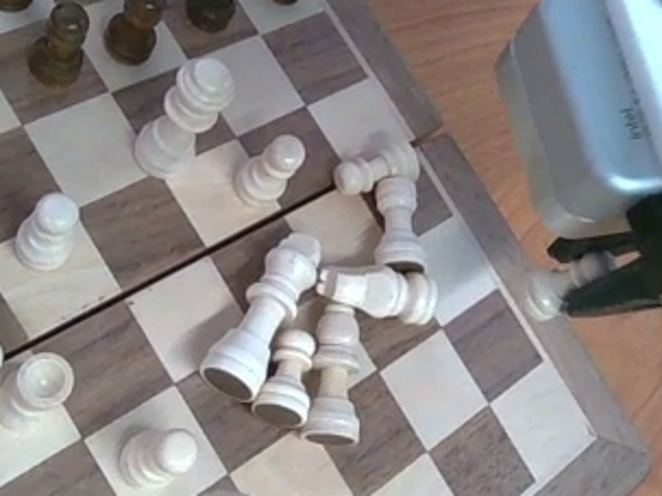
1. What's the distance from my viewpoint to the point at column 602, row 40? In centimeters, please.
~15.3 cm
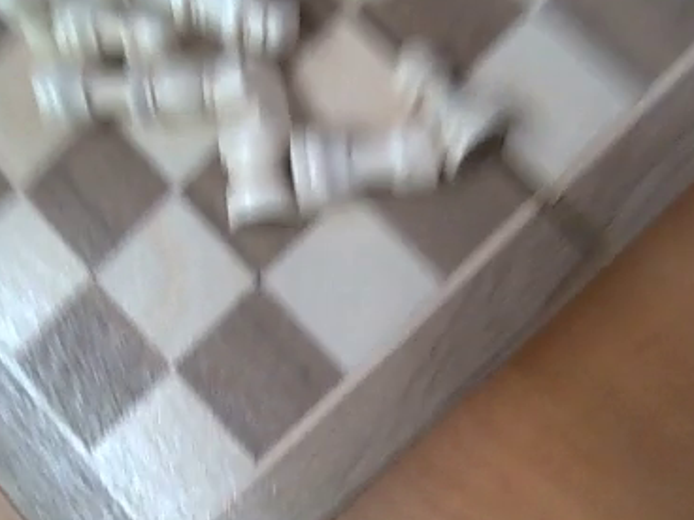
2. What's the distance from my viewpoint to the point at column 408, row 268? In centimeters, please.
~16.8 cm
